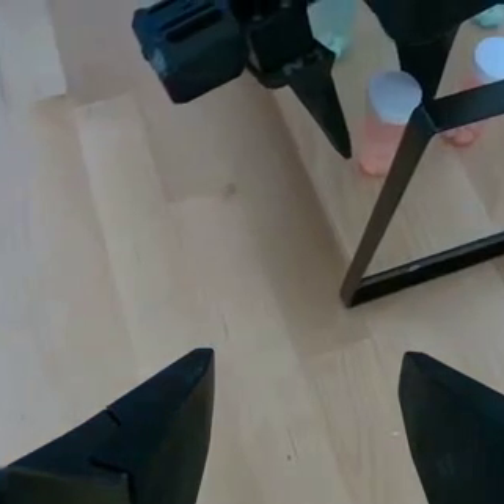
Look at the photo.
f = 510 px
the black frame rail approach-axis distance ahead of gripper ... 0.066 m
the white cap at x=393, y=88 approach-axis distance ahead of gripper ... 0.164 m
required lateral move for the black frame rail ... right
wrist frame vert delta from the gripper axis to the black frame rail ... up 0.053 m
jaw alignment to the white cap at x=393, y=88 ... right 0.051 m, then up 0.062 m
